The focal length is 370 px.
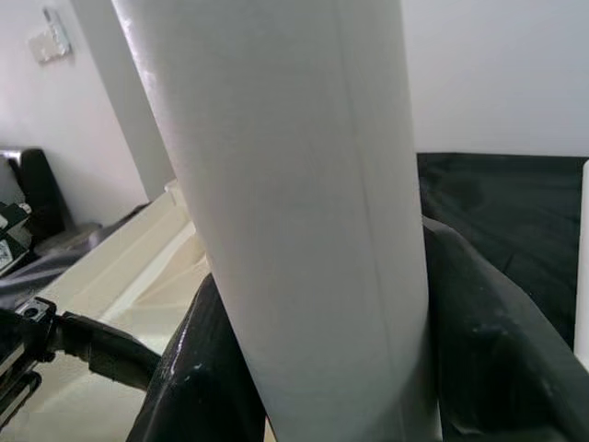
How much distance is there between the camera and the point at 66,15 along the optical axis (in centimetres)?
77.7

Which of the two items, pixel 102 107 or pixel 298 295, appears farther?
pixel 102 107

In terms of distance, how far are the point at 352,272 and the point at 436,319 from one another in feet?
0.066

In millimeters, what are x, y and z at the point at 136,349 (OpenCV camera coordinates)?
(-87, 73, 203)

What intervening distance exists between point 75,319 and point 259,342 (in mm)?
173

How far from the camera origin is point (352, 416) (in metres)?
0.060

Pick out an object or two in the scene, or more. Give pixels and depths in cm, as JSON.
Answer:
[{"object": "leg", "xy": [294, 203], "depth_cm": 5.2}]

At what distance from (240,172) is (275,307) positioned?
0.066 ft

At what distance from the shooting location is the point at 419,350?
62 millimetres

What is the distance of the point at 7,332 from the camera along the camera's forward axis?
0.168 m

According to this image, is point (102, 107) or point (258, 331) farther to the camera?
point (102, 107)

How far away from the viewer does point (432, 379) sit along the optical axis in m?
0.066

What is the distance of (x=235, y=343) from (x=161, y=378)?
1.2 centimetres

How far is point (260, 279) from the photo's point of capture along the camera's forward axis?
0.054 metres

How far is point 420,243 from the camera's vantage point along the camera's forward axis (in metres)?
0.061

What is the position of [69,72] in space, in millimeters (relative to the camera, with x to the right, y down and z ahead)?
(-511, -326, 841)

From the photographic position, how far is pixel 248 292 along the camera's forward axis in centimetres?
5.6
